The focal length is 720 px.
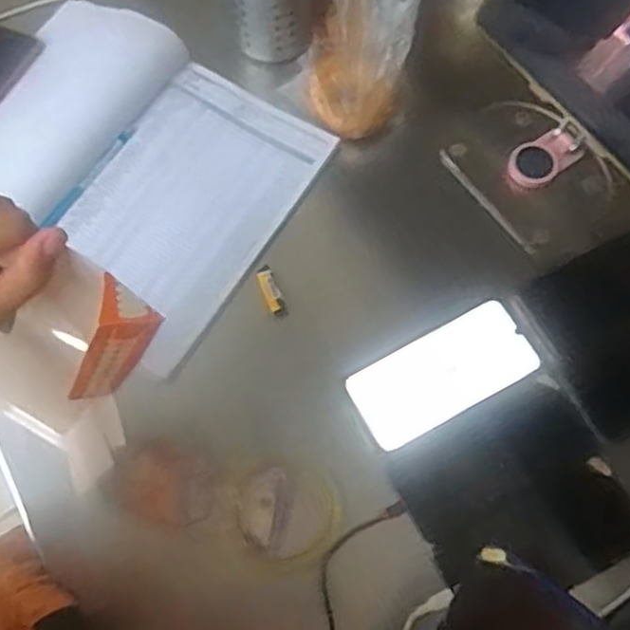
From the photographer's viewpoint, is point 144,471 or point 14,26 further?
point 14,26

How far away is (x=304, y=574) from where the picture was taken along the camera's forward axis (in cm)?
60.9

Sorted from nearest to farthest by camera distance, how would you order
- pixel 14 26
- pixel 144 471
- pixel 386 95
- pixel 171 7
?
pixel 144 471 → pixel 386 95 → pixel 14 26 → pixel 171 7

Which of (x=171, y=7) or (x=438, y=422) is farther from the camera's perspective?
(x=171, y=7)

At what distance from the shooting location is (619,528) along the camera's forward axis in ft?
1.966

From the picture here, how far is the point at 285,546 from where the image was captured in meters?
0.596

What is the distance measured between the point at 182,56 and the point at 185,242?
212mm

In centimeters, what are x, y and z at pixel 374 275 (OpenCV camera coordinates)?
(5.5, -3.7, 67.6)

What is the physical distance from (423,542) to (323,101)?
42.2 centimetres

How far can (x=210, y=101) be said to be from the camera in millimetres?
742

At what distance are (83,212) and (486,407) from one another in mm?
421

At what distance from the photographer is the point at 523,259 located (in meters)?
0.684

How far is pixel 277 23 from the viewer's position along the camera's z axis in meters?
0.711

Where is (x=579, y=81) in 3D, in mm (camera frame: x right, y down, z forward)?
(259, -230, 718)

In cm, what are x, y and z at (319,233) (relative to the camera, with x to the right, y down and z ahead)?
(0.4, -7.8, 68.9)

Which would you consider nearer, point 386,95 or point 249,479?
point 249,479

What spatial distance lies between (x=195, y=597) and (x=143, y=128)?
0.454m

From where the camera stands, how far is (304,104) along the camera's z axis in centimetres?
72.2

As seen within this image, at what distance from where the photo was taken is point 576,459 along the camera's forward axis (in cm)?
61.9

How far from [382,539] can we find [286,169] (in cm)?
35.9

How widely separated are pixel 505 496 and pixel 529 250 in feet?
0.752

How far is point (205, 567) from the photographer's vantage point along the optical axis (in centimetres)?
61.3

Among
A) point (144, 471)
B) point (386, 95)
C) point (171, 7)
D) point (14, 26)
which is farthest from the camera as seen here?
point (171, 7)
